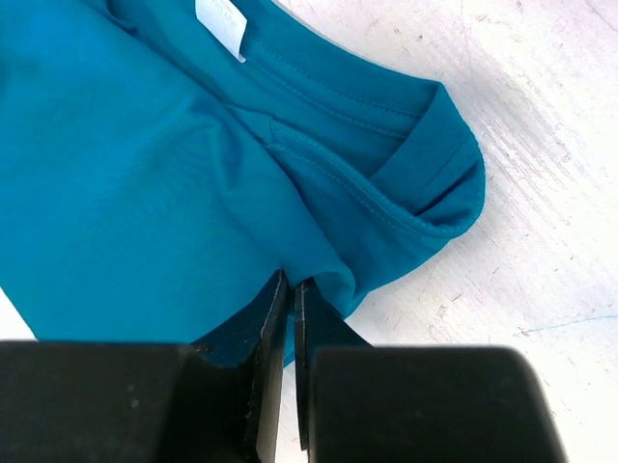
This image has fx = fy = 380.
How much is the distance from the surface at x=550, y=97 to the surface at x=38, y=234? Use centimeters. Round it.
Roughly 23cm
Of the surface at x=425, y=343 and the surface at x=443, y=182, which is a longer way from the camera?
The surface at x=425, y=343
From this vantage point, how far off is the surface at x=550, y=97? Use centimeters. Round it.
Roughly 13cm
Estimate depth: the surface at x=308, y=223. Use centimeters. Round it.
Roughly 14cm
